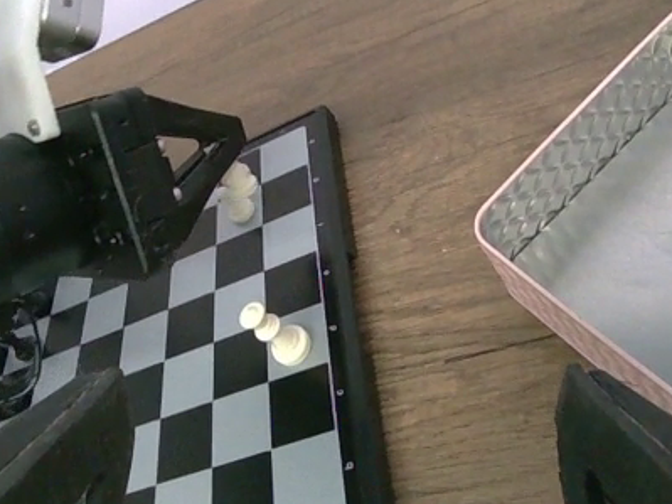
What's the straight-line gap from fingertip to the white pawn at x=288, y=343? [cm] approx. 21.3 centimetres
Which way and how far, horizontally and vertically, to line the fingers up with the board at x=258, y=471? [cm] 3.5 centimetres left, then 16.5 centimetres down
Is the board still farther away than 6.1 centimetres along the line the tool tip is pointing? yes
